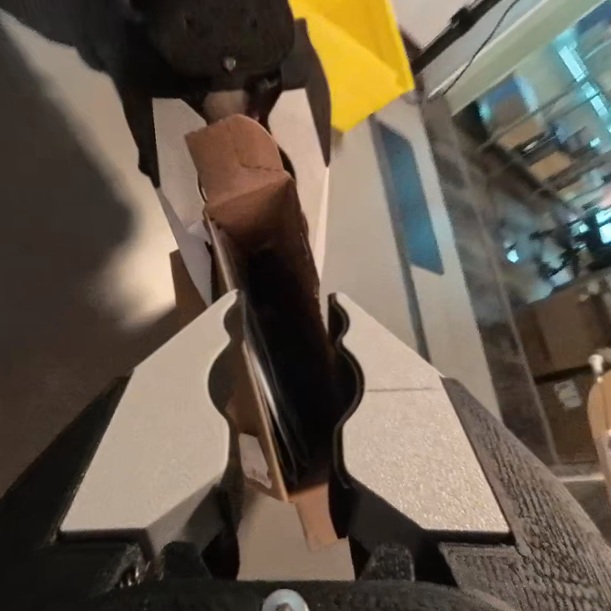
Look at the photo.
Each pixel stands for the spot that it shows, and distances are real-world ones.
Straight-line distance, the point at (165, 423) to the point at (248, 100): 20 centimetres.
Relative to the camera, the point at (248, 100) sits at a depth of 22 centimetres.
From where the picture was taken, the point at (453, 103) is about 357 centimetres away.
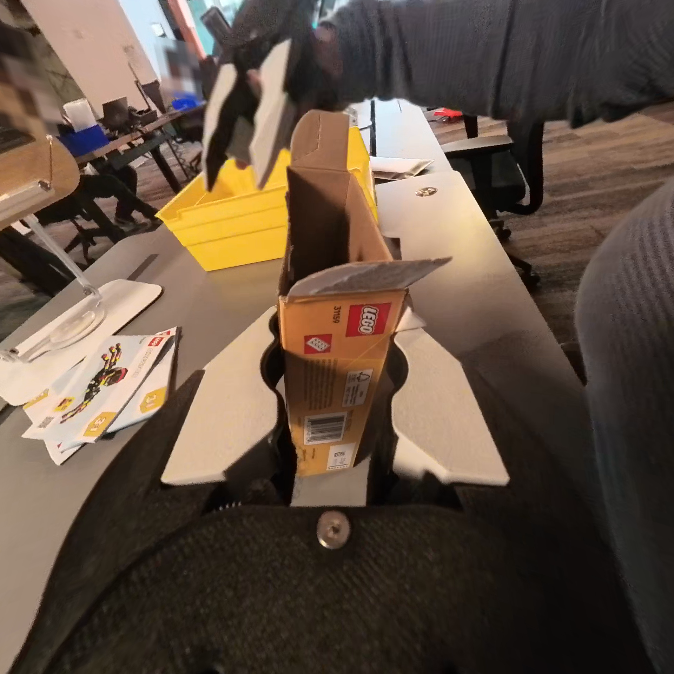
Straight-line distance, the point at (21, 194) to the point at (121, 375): 25 centimetres.
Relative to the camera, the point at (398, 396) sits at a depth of 8 centimetres.
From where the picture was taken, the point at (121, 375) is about 32 centimetres away.
